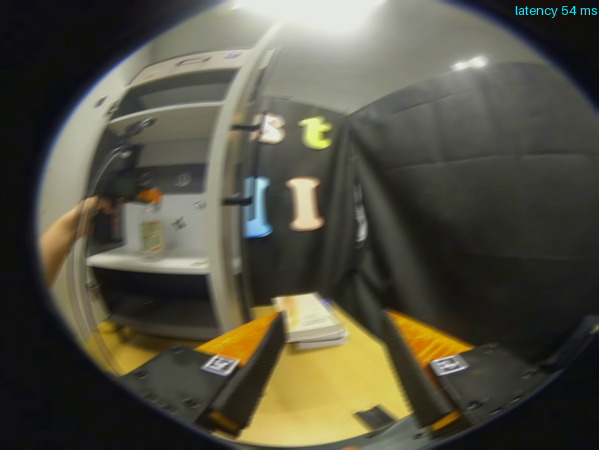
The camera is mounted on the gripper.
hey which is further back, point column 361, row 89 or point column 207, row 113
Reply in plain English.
In this photo, of point column 361, row 89 and point column 207, row 113, the more distant one is point column 361, row 89.
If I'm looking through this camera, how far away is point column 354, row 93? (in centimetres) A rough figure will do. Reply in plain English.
The scene depth at point column 354, row 93 is 110 cm.
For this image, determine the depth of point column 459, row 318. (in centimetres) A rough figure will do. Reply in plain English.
Looking through the camera, point column 459, row 318 is about 49 cm away.
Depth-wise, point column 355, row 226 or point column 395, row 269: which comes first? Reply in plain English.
Of point column 355, row 226 and point column 395, row 269, the shallower in depth is point column 395, row 269.
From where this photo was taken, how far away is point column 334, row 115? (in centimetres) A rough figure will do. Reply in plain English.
Point column 334, row 115 is at a depth of 109 cm.
